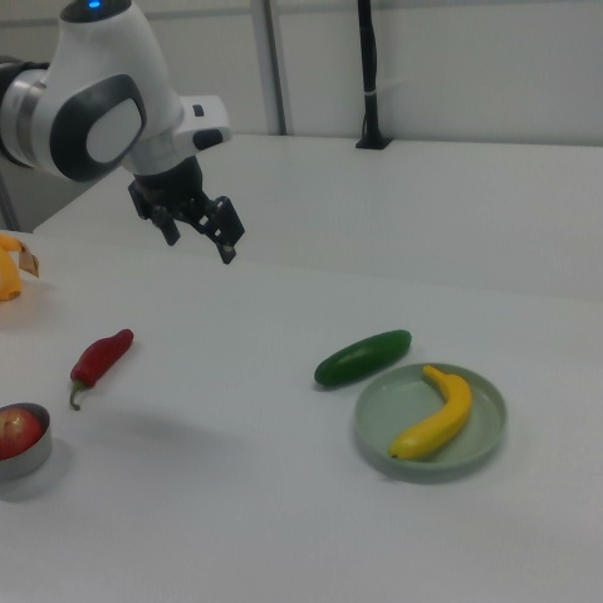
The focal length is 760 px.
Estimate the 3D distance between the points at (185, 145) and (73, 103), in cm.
15.3
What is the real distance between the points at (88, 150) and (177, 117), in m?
0.133
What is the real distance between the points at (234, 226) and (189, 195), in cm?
7.2
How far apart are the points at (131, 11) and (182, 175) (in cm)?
19.1
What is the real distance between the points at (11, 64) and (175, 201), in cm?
22.3
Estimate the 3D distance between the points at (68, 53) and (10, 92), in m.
0.069
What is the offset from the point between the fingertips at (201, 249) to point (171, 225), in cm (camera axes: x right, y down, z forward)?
-4.0, -3.1, 0.5
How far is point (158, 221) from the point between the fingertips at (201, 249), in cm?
6.6
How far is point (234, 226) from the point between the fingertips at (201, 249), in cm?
8.9
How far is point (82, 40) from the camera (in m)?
0.705
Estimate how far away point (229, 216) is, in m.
0.895
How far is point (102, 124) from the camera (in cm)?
70.9
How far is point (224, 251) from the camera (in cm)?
94.4
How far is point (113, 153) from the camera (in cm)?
73.3
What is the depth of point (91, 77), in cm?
70.8
